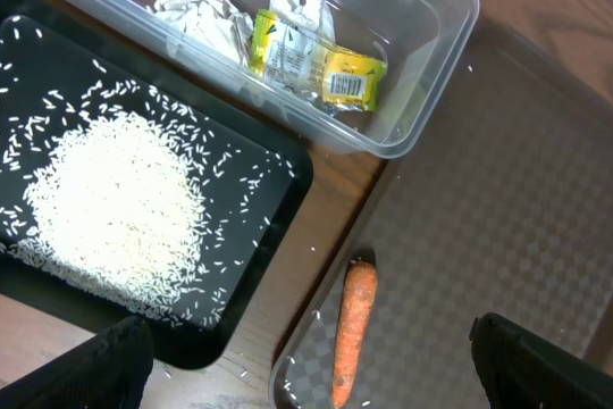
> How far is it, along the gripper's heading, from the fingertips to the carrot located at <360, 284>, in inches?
The remaining forward travel before the fingers are even with the carrot located at <360, 284> is 6.8 in.
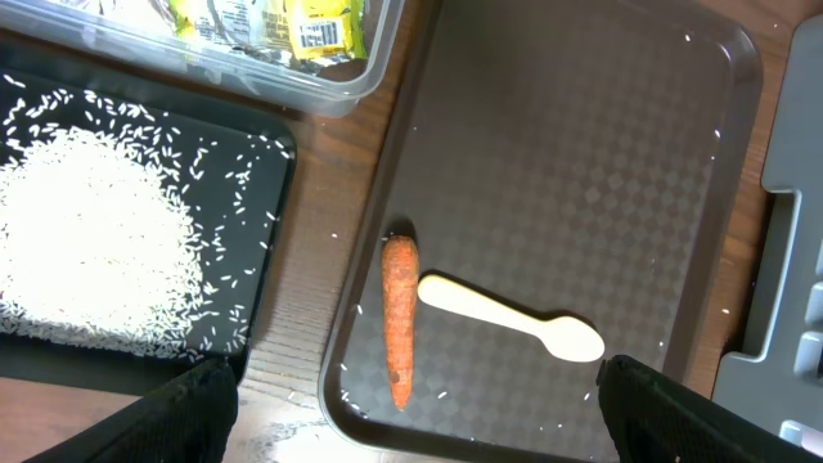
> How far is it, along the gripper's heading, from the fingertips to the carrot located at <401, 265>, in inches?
The remaining forward travel before the fingers are even with the carrot located at <401, 265> is 7.1 in.
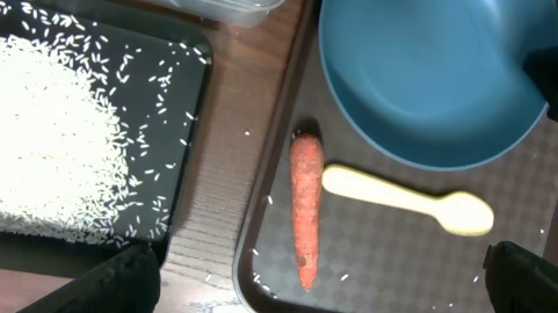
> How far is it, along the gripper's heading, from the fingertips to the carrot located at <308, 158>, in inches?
The remaining forward travel before the fingers are even with the carrot located at <308, 158> is 7.1 in.
